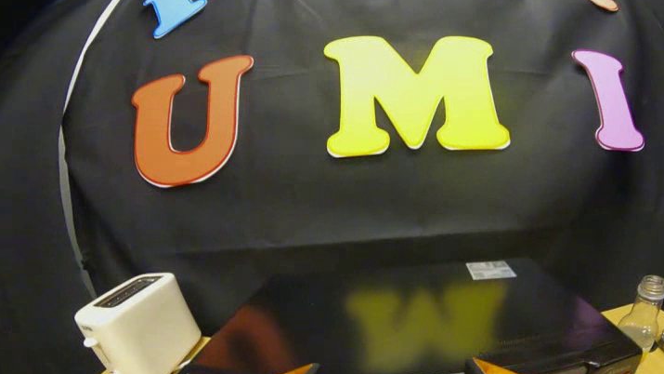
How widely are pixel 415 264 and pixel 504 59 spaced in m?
0.52

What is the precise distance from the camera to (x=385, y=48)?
530 millimetres

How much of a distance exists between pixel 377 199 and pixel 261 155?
23.2cm

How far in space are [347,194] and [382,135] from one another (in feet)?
0.45

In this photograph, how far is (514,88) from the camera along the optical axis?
0.49 meters

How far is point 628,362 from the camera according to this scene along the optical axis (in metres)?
0.08

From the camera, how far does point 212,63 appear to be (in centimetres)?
56.0

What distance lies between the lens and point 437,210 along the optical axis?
1.601 feet

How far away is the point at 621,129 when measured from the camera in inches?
15.98

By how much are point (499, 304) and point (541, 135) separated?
45.1 centimetres

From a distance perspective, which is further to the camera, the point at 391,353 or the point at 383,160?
the point at 383,160

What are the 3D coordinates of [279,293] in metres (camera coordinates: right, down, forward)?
(-0.056, 0.117, 0.277)

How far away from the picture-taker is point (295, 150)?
536mm

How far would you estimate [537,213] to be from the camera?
0.45 meters

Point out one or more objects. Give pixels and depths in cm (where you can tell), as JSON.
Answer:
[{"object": "white toaster", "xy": [138, 329]}, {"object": "black electric oven", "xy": [398, 334], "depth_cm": 17.2}, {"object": "small glass bottle", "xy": [644, 311]}]

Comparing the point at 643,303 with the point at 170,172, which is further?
the point at 170,172

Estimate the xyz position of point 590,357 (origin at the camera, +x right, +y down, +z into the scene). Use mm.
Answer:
(144, 105, 92)
